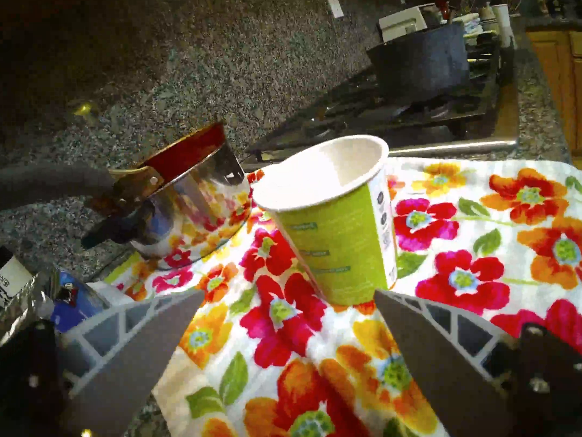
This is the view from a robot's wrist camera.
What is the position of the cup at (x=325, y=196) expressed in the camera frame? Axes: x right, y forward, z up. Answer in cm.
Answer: (1.9, 12.7, 1.3)
